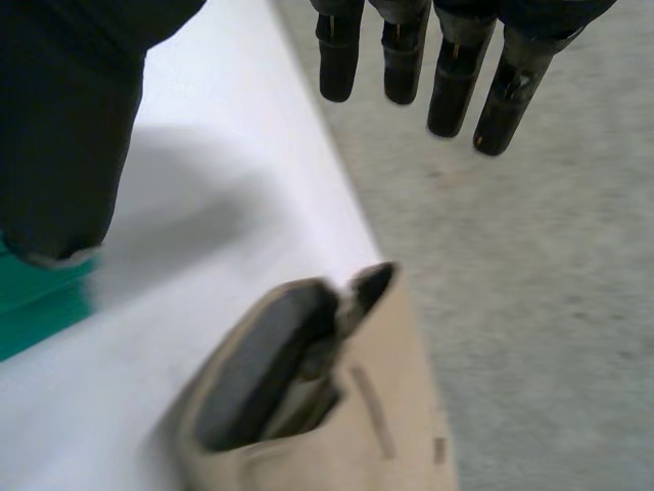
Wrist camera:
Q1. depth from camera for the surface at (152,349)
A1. Approximately 0.176m.

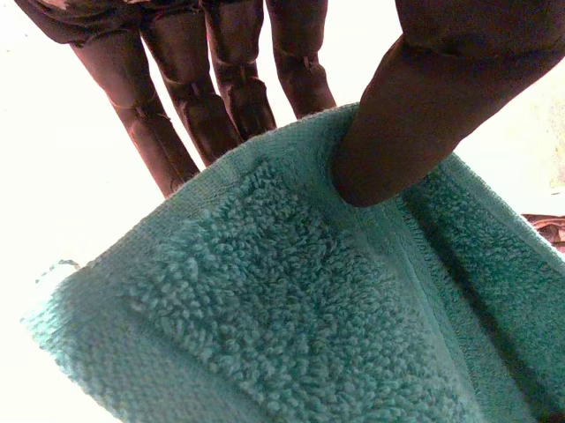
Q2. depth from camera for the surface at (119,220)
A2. Approximately 0.642m.

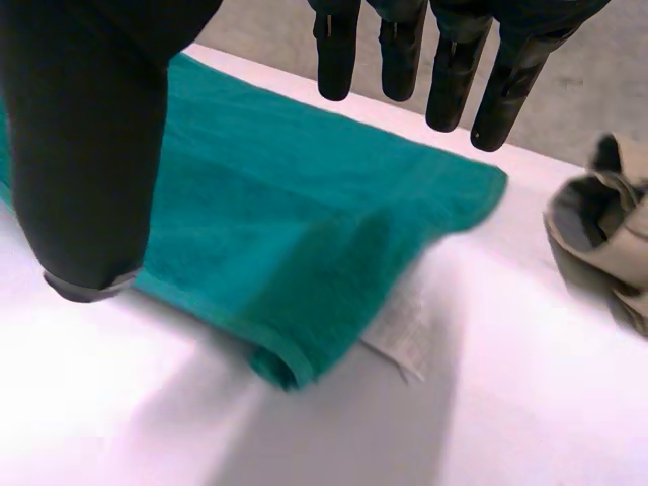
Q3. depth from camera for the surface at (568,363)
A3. Approximately 0.218m.

